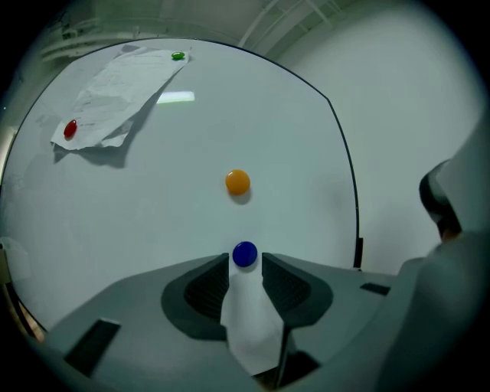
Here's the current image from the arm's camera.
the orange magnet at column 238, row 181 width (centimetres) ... 2.8
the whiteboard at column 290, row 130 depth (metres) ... 0.193
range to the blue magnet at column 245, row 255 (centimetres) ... 12.0
